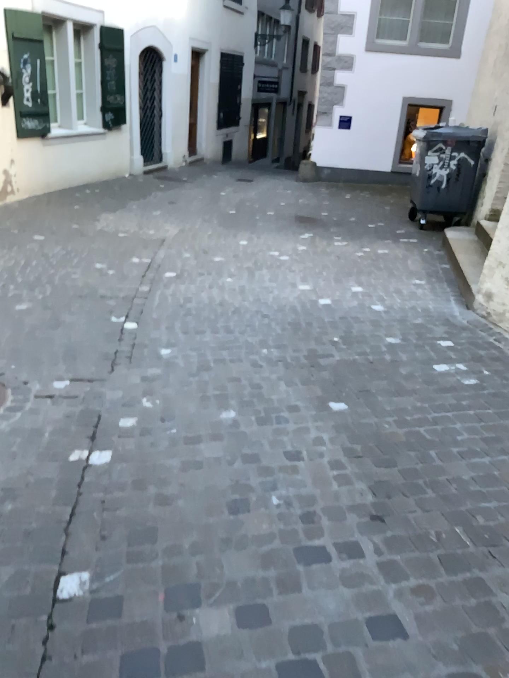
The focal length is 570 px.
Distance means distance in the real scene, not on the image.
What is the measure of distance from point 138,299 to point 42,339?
1.07 meters

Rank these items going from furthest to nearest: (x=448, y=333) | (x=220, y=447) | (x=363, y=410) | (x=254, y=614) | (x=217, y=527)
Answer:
(x=448, y=333), (x=363, y=410), (x=220, y=447), (x=217, y=527), (x=254, y=614)

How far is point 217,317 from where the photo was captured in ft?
14.2

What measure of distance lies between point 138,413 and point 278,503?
3.37 ft

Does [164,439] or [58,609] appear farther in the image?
[164,439]

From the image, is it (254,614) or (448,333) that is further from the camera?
(448,333)

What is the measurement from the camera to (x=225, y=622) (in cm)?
160

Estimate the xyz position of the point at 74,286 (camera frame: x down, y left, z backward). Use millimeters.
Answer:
(-401, 1578, -4984)

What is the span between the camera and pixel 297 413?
9.40ft

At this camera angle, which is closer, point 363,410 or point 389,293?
point 363,410

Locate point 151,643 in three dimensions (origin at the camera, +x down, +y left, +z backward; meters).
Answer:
(0.84, 0.28, -1.52)

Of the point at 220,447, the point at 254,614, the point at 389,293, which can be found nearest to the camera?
the point at 254,614

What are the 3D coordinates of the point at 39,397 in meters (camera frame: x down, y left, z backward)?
(0.35, 1.13, -3.00)

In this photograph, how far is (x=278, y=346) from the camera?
377 cm

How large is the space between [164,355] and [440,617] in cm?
239

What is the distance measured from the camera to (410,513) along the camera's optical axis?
2.06 meters

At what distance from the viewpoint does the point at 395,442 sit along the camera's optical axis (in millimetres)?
2562

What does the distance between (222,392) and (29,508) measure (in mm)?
1265

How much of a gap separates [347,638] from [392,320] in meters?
3.00

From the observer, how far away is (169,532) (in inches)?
78.0

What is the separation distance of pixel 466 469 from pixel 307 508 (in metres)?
0.73

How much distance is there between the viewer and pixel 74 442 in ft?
8.45

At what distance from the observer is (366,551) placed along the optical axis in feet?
6.15
